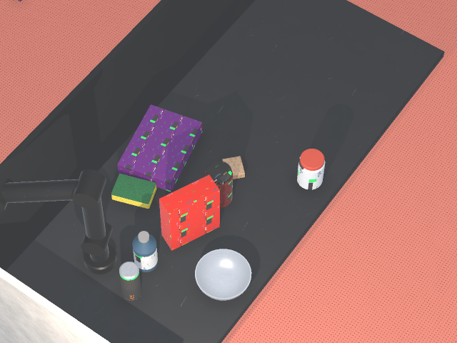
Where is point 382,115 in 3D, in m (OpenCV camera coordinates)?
(0.470, -0.171, 3.545)

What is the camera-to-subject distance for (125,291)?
10.337 ft

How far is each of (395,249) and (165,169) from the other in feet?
3.364

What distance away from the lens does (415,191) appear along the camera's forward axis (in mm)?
4129

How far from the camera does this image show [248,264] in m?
3.197

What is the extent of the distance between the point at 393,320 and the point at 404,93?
779 millimetres

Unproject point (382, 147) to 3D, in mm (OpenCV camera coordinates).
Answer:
(560, -87, 4230)

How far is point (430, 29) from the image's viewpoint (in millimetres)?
4536

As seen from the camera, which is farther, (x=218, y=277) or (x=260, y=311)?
(x=260, y=311)

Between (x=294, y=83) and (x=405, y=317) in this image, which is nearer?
(x=294, y=83)

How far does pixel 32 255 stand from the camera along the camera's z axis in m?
3.266

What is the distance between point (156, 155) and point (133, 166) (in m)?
0.077

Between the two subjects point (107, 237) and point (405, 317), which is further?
point (405, 317)

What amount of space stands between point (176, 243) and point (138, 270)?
198mm

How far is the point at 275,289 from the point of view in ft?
12.827

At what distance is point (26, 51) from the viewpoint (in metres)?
4.454

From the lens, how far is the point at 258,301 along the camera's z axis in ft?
12.743
